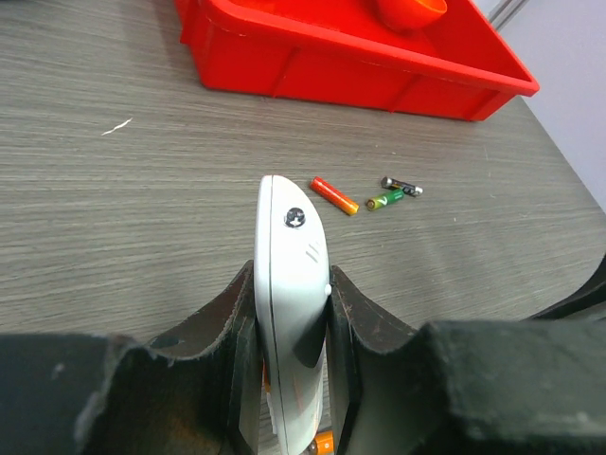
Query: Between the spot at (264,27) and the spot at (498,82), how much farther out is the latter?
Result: 6.3 inches
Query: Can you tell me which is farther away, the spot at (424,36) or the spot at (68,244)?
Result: the spot at (424,36)
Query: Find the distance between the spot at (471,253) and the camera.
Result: 13.9 inches
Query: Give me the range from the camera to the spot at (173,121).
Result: 10.6 inches
